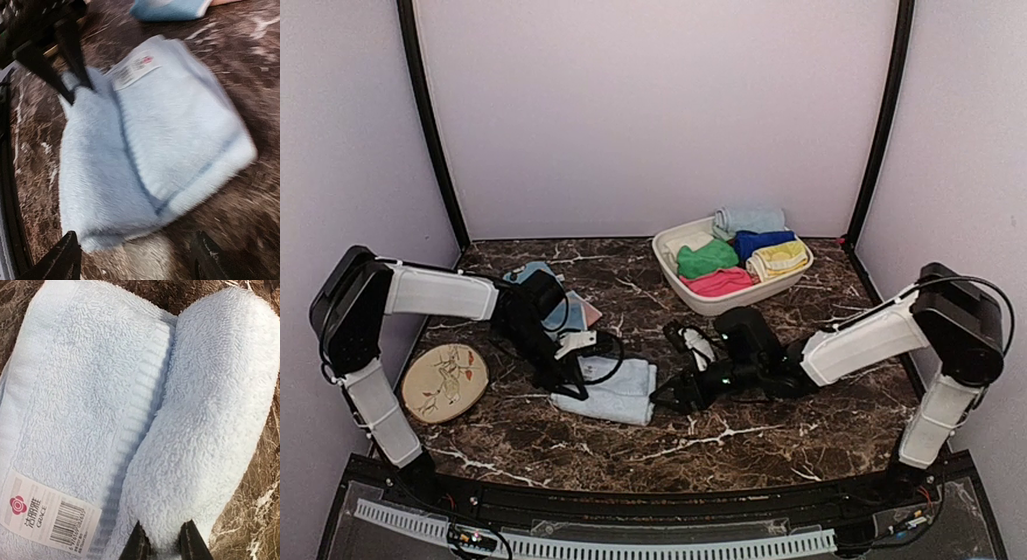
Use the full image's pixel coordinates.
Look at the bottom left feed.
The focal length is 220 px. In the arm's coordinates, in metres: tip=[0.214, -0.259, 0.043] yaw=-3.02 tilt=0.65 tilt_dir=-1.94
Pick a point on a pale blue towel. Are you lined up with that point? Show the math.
Pale blue towel: at (89, 404)
Where the gripper would land if it went straight down: (147, 510)
Gap right in the picture ≈ -0.034 m
Gap up in the picture ≈ 0.059 m
Picture right, in the arm's axes = (cos(yaw), sin(yaw)) = (cos(-3.02), sin(-3.02)) = (-0.993, -0.121)
Picture up, in the arm's axes = (-sin(yaw), cos(yaw)) = (0.121, -0.993)
Move = gap right × picture right + gap up × picture up = -0.034 × (-0.993, -0.121) + 0.059 × (0.121, -0.993) = (0.041, -0.054) m
New position = tip + move = (0.214, -0.259) + (0.041, -0.054) = (0.255, -0.313) m
Distance to move = √(0.041² + (-0.054)²) = 0.068 m
Lined up (within 0.02 m)? 0.068 ≥ 0.02, so no
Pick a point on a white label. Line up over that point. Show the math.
White label: at (47, 517)
Where the gripper would land if it went straight down: (147, 510)
Gap right in the picture ≈ -0.055 m
Gap up in the picture ≈ 0.004 m
Picture right, in the arm's axes = (cos(yaw), sin(yaw)) = (cos(-3.02), sin(-3.02)) = (-0.993, -0.121)
Picture up, in the arm's axes = (-sin(yaw), cos(yaw)) = (0.121, -0.993)
Move = gap right × picture right + gap up × picture up = -0.055 × (-0.993, -0.121) + 0.004 × (0.121, -0.993) = (0.055, 0.003) m
New position = tip + move = (0.214, -0.259) + (0.055, 0.003) = (0.269, -0.256) m
Distance to move = √(0.055² + 0.003²) = 0.055 m
Lined up before moving (within 0.02 m)? 0.055 ≥ 0.02, so no
